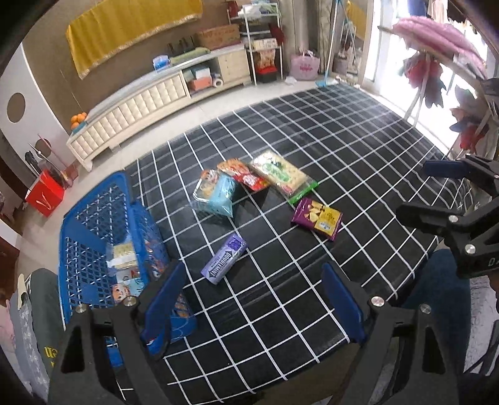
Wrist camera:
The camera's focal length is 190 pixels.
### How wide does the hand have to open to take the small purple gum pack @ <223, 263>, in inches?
1.1 in

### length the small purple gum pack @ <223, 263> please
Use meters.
0.077 m

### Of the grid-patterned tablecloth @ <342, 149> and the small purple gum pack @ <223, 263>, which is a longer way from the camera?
the grid-patterned tablecloth

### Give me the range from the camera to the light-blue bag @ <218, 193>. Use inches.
11.7 in

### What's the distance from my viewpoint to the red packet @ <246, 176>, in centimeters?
30.9 cm

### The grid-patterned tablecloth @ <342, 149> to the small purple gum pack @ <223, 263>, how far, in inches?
12.8 in

